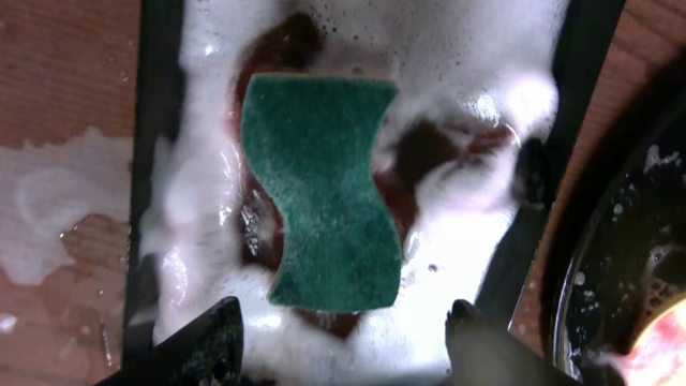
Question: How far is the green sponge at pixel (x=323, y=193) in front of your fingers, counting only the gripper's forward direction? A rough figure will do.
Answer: 0.08 meters.

